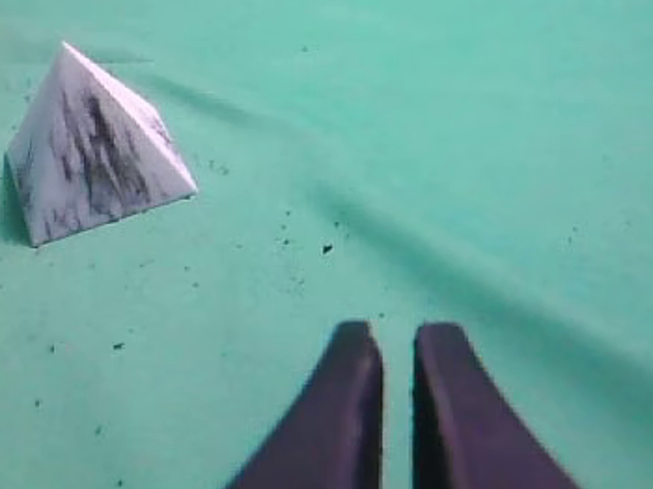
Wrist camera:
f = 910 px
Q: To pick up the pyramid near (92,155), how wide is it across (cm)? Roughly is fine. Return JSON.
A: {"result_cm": 6}
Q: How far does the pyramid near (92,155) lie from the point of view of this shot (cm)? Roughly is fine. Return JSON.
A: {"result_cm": 32}
